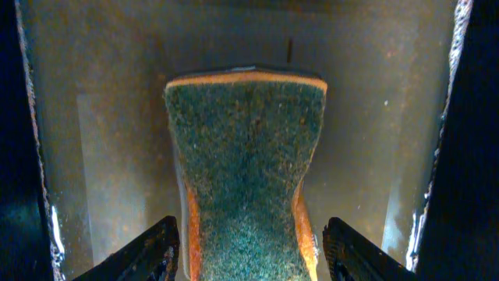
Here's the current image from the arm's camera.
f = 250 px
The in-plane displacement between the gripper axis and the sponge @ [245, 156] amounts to 1 mm left and 31 mm up.
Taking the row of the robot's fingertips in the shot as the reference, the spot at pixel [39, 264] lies below it.
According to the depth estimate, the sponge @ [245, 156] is 82 mm from the camera.
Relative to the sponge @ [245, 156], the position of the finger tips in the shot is lower.
